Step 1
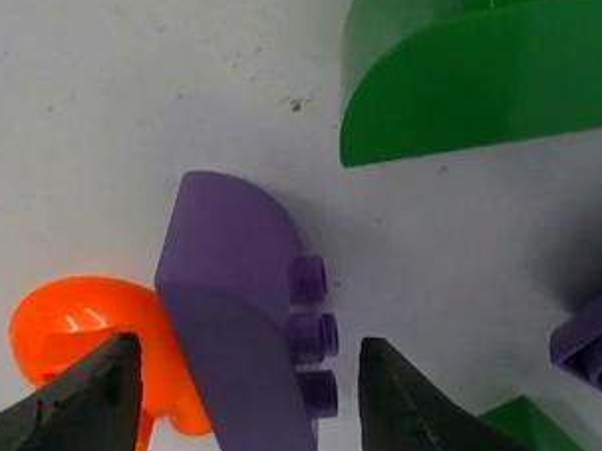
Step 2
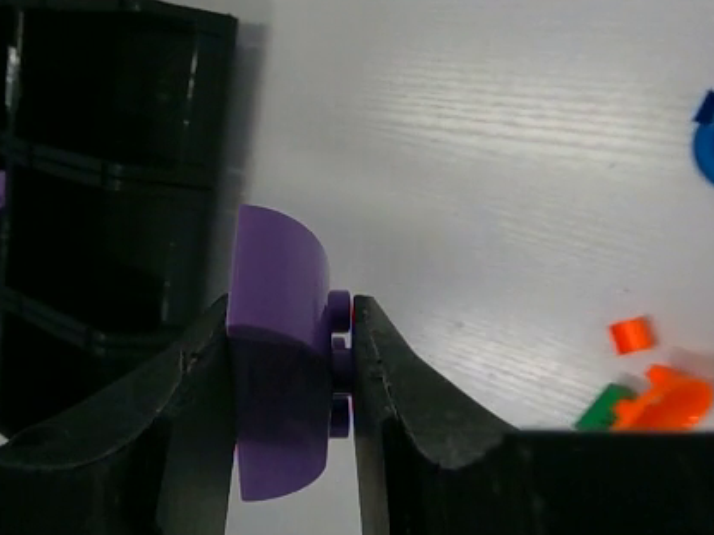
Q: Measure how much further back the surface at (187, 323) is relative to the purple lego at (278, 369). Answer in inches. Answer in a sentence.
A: Relative to the camera, the surface at (187, 323) is deeper than the purple lego at (278, 369) by 14.7 inches.
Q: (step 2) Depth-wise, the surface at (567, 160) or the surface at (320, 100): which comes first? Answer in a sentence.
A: Between the surface at (567, 160) and the surface at (320, 100), the lens is nearest to the surface at (567, 160).
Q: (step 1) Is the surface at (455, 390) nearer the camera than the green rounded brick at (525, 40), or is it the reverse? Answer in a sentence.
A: Between the surface at (455, 390) and the green rounded brick at (525, 40), the one more in the foreground is the green rounded brick at (525, 40).
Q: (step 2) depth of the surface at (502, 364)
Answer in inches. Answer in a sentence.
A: The camera's distance to the surface at (502, 364) comes out to 15.5 inches.
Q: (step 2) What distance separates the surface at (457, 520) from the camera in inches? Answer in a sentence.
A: The distance from the camera to the surface at (457, 520) is 1.8 inches.
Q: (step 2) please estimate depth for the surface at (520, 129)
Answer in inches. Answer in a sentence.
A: The range from the camera to the surface at (520, 129) is 14.7 inches.
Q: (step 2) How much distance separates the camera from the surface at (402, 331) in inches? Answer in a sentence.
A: Along the camera's viewing axis, the surface at (402, 331) is 16.8 inches out.
